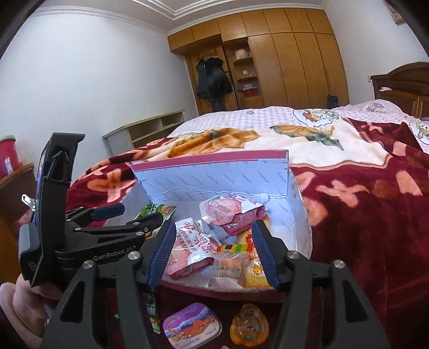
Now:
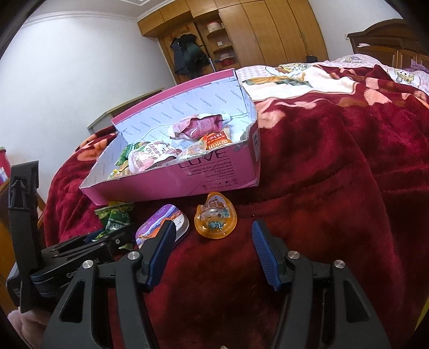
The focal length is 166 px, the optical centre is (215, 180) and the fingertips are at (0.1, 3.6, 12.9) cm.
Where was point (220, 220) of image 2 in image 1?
[255, 334]
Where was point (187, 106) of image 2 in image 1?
[223, 177]
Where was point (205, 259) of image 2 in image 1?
out of view
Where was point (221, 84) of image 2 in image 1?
[268, 164]
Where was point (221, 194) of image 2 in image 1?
[257, 308]
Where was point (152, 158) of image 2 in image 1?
[183, 251]
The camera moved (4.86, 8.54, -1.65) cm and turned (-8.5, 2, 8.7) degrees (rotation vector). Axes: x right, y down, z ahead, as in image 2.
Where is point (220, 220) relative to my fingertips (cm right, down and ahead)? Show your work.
In image 1: (255, 334)
Lens distortion: too large to triangulate
Depth by eye ≈ 13.7 cm
Right of the camera = (x − centre x) × depth / focal length = (220 − 215) × 13.7 / 166 = 0.4 cm
Down from the camera = (y − centre y) × depth / focal length = (220 − 180) × 13.7 / 166 = 3.3 cm
From the fingertips = (right, down, depth) − fingertips = (0.4, 3.3, 13.7) − (0.1, 3.6, 12.9) = (0.3, -0.3, 0.8) cm
Would the fingertips close on that exact spot? maybe
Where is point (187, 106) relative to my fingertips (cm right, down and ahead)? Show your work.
In image 1: (223, 177)
Lens distortion: too large to triangulate
Depth by eye ≈ 26.6 cm
Right of the camera ≈ -4.9 cm
Down from the camera ≈ -12.9 cm
From the fingertips = (right, down, depth) − fingertips = (-4.9, -12.9, 26.6) − (0.1, 3.6, 12.9) = (-5.0, -16.5, 13.7) cm
Would the fingertips close on that exact spot? no
